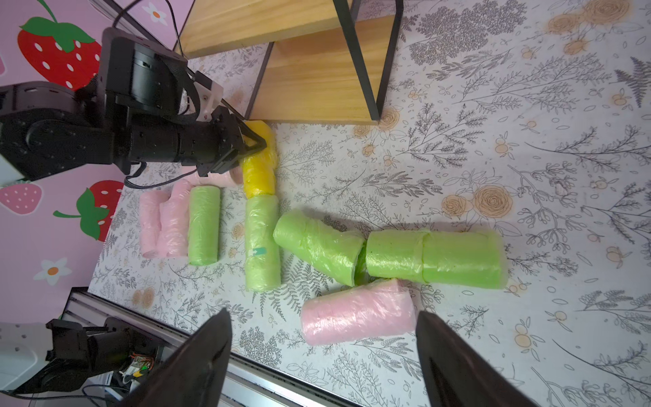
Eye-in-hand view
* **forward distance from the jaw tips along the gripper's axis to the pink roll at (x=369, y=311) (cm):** 11.8
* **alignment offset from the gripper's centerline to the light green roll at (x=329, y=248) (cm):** right 0.8, down 9.4
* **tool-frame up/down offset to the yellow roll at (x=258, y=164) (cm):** down 3.7
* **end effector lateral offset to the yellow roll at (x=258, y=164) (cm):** left 11.0
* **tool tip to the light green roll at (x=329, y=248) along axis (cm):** 17.4
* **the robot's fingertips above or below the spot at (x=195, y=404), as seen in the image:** above
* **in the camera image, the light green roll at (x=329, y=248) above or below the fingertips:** above
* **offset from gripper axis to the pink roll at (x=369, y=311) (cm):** right 5.4, down 13.5
